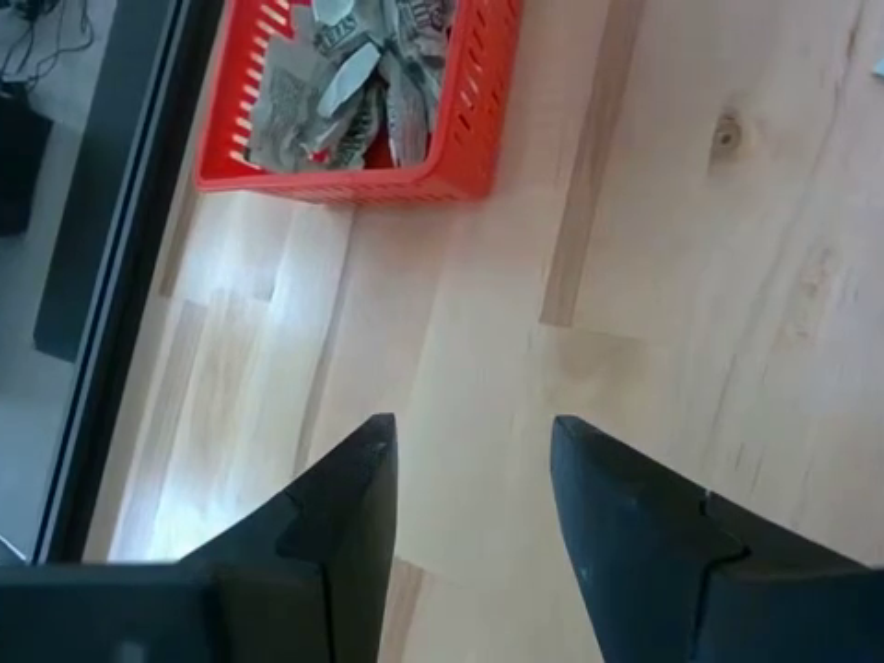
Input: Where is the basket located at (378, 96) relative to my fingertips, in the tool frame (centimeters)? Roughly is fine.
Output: 3 cm to the left; 6 cm up; 17 cm forward.
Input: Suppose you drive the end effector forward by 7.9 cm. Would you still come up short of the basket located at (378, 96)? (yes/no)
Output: yes
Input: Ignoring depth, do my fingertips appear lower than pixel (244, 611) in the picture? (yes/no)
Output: No.
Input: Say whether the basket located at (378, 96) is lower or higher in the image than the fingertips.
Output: Higher.
